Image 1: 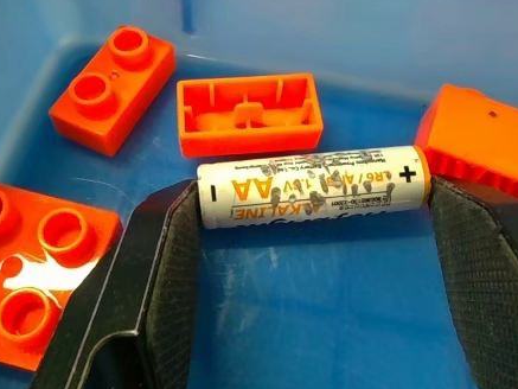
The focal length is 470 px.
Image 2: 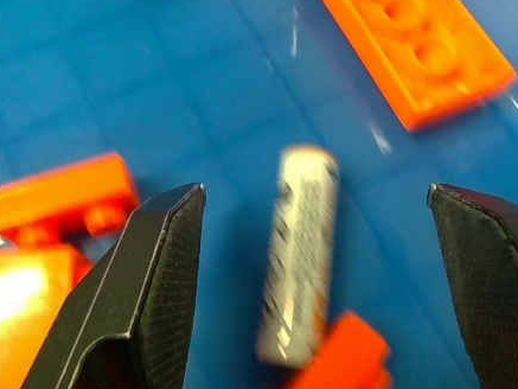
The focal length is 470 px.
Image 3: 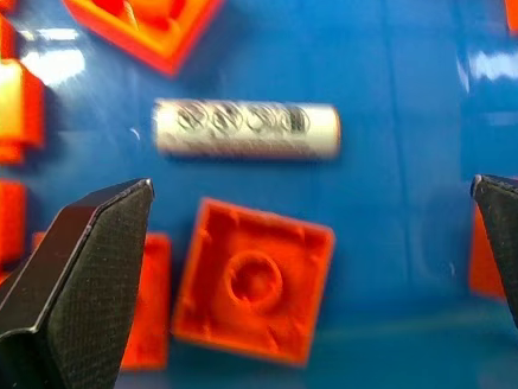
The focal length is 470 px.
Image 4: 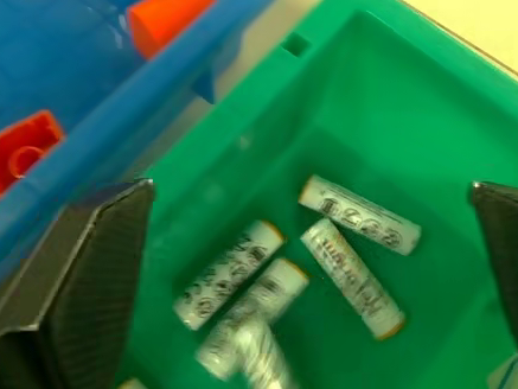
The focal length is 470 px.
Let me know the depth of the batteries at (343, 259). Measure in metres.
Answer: 0.20 m
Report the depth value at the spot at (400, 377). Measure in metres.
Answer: 0.19 m
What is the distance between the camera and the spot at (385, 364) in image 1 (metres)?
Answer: 0.10 m
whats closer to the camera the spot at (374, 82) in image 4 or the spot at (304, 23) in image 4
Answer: the spot at (304, 23) in image 4
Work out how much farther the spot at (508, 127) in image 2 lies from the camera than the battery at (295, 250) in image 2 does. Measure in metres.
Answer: 0.03 m
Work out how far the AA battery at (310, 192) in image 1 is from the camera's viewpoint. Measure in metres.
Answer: 0.11 m
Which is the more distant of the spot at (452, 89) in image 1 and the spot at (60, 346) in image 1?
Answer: the spot at (452, 89) in image 1
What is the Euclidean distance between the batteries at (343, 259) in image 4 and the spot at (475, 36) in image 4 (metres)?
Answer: 0.15 m
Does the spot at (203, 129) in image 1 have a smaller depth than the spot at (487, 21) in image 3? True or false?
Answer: true
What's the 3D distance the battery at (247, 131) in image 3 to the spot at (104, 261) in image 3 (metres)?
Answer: 0.06 m
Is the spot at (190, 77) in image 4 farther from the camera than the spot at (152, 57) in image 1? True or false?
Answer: true
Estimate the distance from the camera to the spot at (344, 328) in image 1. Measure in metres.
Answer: 0.11 m
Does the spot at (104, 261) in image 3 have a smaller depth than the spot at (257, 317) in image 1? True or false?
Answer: true
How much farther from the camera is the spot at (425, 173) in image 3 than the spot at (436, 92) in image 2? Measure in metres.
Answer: 0.02 m
